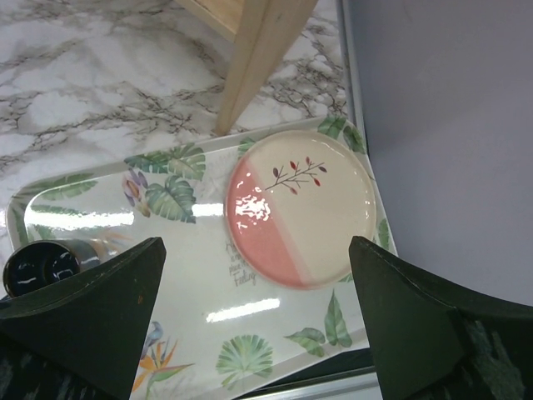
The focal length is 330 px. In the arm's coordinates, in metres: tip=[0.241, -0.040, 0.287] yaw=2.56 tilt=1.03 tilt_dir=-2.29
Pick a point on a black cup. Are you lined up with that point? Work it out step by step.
Black cup: pixel (43, 262)
Where the gripper would land, going straight down: (215, 247)
Offset right in the picture ≈ -0.167 m
Offset up in the picture ≈ -0.014 m
Picture right, in the arm's axes = (cos(yaw), sin(yaw)) = (cos(2.56), sin(2.56)) = (-0.836, 0.549)
Picture up, in the arm's axes = (-sin(yaw), cos(yaw)) = (-0.549, -0.836)
Move = offset right × picture right + offset up × picture up = -0.167 × (-0.836, 0.549) + (-0.014) × (-0.549, -0.836) = (0.147, -0.080) m
New position = tip + move = (0.241, -0.040) + (0.147, -0.080) = (0.388, -0.120) m
Length of the move = √(0.147² + (-0.080)²) = 0.167 m
Lined up (within 0.02 m)? 0.167 ≥ 0.02, so no
